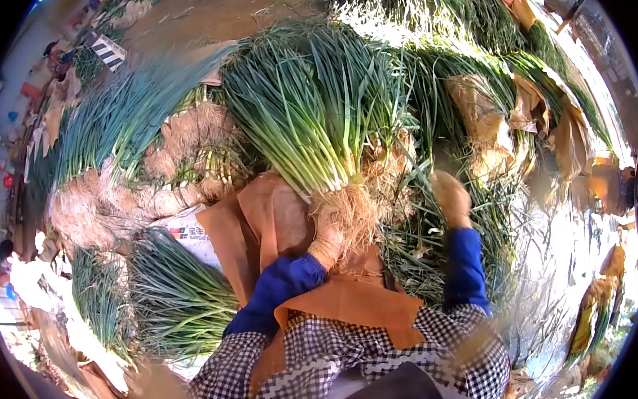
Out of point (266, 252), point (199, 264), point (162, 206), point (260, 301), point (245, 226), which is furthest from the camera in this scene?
point (199, 264)

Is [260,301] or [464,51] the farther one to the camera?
[464,51]

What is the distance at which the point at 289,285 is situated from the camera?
410 mm

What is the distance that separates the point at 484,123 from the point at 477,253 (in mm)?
618

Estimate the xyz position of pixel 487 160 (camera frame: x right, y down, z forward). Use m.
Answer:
(0.732, -0.167, 0.743)

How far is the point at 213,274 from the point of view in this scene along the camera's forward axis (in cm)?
73.9

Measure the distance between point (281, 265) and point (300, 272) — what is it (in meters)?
0.046

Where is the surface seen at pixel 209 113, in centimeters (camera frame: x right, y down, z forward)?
(-35.4, -28.0, 61.8)

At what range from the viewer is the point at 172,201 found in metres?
0.664

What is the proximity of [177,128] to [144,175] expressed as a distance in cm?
24.6

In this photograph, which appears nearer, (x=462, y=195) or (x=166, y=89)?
(x=462, y=195)

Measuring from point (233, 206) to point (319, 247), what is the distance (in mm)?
263

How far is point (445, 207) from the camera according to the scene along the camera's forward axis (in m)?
0.448

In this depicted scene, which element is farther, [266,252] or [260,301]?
[266,252]

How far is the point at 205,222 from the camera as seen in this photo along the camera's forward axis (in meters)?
0.565

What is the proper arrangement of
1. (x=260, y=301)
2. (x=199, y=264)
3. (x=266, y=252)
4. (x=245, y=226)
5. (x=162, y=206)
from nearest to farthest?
(x=260, y=301) → (x=266, y=252) → (x=245, y=226) → (x=162, y=206) → (x=199, y=264)

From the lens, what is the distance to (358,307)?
1.008 ft

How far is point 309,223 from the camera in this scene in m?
0.502

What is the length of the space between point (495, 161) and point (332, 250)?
2.757ft

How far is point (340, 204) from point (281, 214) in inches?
5.32

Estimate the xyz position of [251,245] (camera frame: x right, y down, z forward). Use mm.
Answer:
(-169, 116, 532)

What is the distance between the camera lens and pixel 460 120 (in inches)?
31.20

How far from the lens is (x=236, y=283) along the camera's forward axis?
512 millimetres
